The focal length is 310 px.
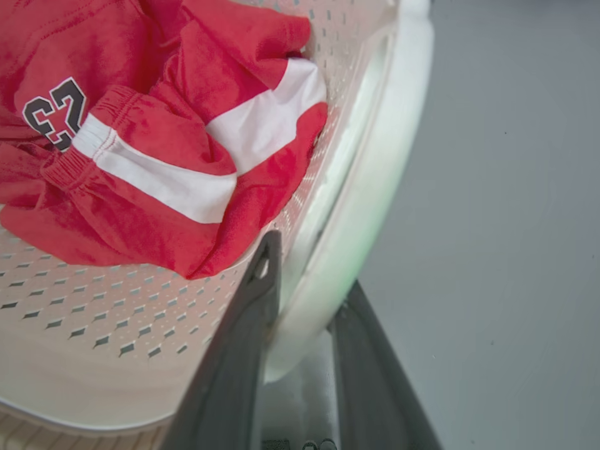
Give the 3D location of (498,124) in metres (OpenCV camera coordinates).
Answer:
(0.270, -0.138, 0.417)

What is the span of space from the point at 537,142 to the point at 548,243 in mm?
140

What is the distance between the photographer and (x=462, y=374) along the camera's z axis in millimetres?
426

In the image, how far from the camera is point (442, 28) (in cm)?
41.0

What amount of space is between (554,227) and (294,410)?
0.435 metres

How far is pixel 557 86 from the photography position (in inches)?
16.45

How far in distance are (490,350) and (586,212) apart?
23.5 cm

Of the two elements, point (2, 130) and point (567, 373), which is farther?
point (567, 373)

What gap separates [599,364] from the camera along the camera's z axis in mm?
429

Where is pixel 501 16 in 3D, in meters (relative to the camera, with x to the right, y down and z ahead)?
(0.278, -0.288, 0.413)

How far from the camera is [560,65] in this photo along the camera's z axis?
0.417 m

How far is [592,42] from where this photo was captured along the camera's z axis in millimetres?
418

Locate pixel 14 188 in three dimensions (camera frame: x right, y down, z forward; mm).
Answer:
(-214, -27, 218)

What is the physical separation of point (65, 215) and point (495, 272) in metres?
0.487

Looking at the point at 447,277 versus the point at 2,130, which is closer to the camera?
the point at 2,130

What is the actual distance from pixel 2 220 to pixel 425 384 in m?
0.498

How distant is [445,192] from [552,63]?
24.0 cm

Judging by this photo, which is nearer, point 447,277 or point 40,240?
point 40,240

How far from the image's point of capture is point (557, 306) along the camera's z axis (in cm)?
42.5

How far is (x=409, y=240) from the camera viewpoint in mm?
419

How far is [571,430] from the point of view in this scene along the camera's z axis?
1.413 ft
